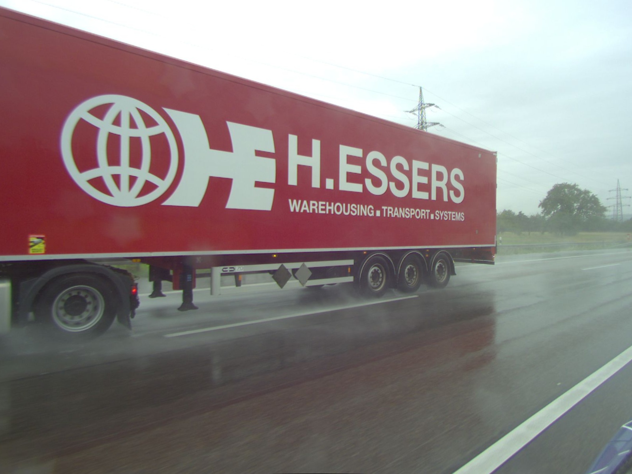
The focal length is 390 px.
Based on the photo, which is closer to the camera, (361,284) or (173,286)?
(173,286)

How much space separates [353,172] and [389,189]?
1197 mm

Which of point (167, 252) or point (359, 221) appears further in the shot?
point (359, 221)

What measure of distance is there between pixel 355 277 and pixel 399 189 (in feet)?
7.98

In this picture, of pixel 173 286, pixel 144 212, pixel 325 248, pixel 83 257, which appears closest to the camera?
pixel 83 257

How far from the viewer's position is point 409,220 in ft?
31.1

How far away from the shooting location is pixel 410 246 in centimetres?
954

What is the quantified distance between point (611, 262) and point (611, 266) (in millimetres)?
354

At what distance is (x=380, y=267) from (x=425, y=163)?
2.94m

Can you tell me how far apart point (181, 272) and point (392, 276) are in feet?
15.4

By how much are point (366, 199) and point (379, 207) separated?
476 mm

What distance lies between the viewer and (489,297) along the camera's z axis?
8.67 meters

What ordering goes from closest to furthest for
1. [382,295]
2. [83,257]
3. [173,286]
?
[83,257], [173,286], [382,295]

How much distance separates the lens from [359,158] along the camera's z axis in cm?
843

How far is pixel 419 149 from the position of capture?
9.76 meters

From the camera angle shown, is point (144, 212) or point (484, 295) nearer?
point (144, 212)

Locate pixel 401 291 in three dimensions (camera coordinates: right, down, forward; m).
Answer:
(2.08, 1.26, 9.47)

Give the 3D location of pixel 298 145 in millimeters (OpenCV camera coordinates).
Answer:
(-325, -1656, 7386)

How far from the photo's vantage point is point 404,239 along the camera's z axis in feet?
30.9

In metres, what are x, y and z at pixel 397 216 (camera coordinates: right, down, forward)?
(1.93, -0.47, 9.24)

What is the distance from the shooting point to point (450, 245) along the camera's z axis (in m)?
10.6

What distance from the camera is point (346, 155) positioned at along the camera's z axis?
322 inches

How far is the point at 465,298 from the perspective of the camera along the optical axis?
868 cm
